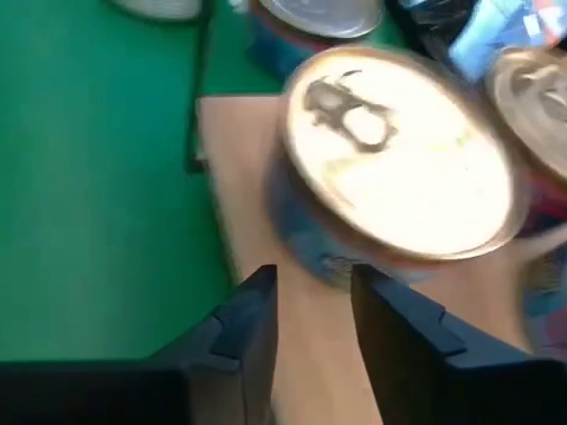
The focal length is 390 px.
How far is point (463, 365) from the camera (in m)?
0.055
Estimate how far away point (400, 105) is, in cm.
12.9
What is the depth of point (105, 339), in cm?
14.9
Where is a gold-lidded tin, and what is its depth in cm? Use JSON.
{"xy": [397, 197], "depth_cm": 11.0}
